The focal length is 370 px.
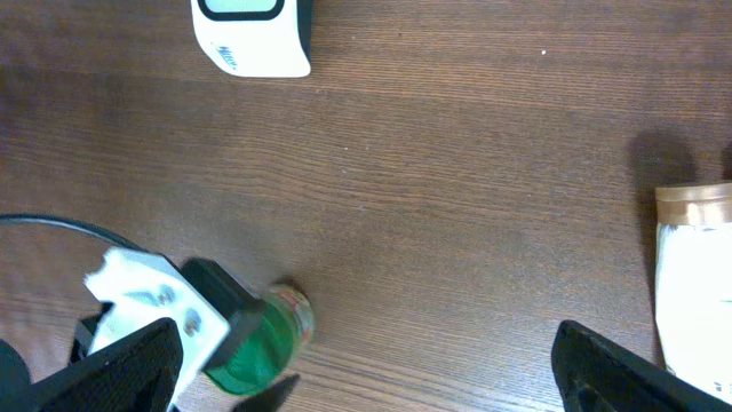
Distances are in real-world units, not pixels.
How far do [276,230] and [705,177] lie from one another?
1.194 ft

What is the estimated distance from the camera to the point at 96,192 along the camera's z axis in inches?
15.19

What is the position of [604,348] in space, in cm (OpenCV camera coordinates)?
(4.9, 2.9, 7.5)

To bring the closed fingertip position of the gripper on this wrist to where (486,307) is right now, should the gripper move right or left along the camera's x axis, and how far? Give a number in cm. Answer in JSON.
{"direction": "right", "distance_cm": 10.7}

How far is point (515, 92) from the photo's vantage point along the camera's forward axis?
1.053ft

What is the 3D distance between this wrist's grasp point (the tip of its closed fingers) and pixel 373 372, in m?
0.265

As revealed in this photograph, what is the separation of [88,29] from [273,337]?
38.6 centimetres

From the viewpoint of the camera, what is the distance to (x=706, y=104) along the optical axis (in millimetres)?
297

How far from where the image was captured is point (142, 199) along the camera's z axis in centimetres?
37.7

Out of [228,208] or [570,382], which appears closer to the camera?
[570,382]

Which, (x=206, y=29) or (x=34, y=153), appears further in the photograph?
(x=34, y=153)

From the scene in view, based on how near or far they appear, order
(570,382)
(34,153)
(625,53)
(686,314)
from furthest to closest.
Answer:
(34,153)
(625,53)
(686,314)
(570,382)

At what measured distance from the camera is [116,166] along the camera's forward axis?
38.3 cm

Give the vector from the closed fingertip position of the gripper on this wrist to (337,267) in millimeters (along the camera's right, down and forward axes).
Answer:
(-23, 22, 246)

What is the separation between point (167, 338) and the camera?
0.090 metres

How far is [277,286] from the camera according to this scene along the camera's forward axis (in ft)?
1.147

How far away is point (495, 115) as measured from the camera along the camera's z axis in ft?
1.060

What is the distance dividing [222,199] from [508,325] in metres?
0.286

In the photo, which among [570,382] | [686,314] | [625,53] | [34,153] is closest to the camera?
[570,382]

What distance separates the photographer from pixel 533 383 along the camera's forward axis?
310 millimetres

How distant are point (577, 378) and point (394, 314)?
255 mm

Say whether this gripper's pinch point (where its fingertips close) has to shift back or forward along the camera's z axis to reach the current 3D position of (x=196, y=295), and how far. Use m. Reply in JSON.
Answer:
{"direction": "forward", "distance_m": 0.074}

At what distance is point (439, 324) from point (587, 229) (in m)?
0.147

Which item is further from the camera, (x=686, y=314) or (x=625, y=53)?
(x=625, y=53)

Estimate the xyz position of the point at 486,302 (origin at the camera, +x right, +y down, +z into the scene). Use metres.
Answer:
(0.107, 0.084, 0.319)

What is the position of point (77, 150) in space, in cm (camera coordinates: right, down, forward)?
(-30.4, -5.8, 39.1)

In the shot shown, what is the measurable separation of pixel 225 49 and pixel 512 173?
0.267 m
